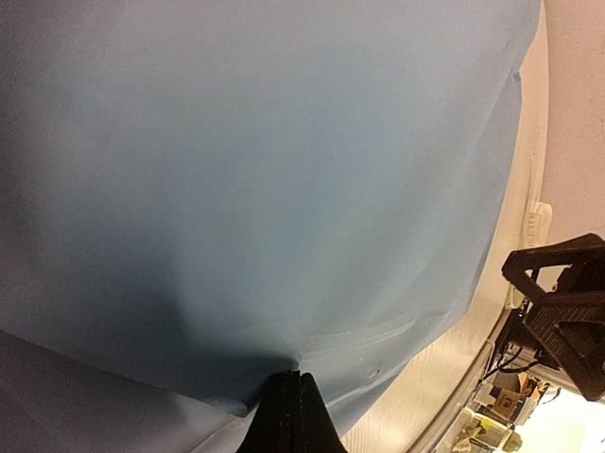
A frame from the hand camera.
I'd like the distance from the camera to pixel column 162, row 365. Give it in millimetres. That's 66 mm.
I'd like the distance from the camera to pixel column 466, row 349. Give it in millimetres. That's 310 mm.
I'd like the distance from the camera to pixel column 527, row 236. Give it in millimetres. That's 359 mm.
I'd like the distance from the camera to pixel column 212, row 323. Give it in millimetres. That's 73 mm.
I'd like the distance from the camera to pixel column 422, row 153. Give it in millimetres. That's 116 mm.
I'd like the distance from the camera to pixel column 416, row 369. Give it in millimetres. That's 197 mm.
